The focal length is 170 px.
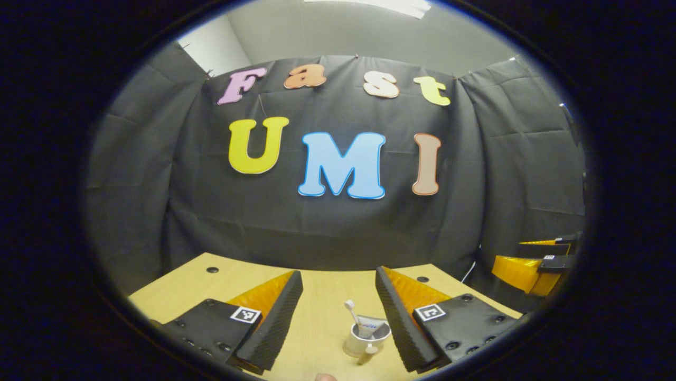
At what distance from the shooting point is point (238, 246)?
24.67 inches

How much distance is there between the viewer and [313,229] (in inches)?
24.81

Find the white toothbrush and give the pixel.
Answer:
[350, 307]

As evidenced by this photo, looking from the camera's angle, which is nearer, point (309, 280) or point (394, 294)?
point (394, 294)

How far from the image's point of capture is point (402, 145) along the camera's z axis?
614 millimetres

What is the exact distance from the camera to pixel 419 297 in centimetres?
7.3

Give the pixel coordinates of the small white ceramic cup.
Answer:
[364,341]

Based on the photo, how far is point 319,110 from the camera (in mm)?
598

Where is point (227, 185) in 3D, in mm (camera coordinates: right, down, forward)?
(-472, -51, 613)

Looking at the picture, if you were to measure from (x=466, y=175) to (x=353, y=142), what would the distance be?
0.535 meters

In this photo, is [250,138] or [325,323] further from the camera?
[250,138]

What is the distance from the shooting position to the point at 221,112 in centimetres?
58.5

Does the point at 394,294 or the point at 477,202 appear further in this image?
the point at 477,202

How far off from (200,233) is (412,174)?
1.021m

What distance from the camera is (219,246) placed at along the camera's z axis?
2.043 ft

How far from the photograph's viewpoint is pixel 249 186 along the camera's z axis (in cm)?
61.6

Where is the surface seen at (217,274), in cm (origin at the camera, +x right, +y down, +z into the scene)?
(-45.0, 33.6, 44.9)

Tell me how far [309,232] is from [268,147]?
40.5 cm

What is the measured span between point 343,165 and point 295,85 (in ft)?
1.556
